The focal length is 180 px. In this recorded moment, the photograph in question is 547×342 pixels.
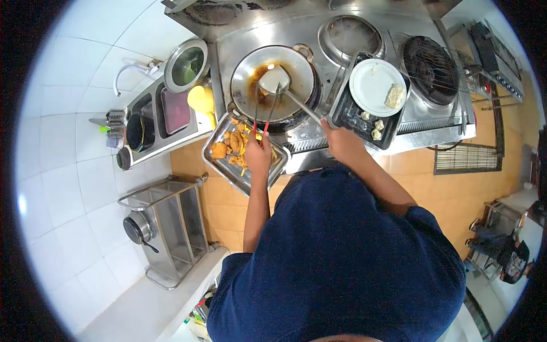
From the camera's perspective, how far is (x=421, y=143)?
1.944 ft

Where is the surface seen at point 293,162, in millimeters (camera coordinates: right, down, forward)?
(84, -73, 1582)

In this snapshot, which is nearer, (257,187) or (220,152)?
(257,187)

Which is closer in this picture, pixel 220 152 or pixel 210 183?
pixel 220 152

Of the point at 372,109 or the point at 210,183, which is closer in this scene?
the point at 372,109

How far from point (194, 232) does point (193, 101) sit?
1.371m

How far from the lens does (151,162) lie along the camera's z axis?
1.429 m

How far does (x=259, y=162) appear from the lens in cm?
50.8

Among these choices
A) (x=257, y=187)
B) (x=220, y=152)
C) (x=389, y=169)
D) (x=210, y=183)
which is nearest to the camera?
(x=257, y=187)

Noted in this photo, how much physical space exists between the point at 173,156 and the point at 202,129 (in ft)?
3.453

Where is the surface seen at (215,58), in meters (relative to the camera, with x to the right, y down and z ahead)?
(-0.334, -0.547, 0.681)

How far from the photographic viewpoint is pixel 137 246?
1.088m

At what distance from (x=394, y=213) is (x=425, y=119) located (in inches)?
25.06

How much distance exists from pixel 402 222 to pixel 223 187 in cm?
160.1

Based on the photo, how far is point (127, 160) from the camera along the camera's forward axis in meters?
0.964

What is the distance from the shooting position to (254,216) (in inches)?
19.00

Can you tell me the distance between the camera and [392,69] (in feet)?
1.576

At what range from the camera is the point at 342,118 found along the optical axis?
0.594 meters

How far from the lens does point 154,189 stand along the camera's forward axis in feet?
4.455

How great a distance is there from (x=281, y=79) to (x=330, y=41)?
298mm

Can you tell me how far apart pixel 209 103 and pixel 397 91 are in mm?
793

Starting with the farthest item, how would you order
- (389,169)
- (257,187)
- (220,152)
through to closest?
(389,169)
(220,152)
(257,187)

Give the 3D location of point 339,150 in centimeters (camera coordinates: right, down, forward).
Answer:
(13.6, -4.9, 41.2)
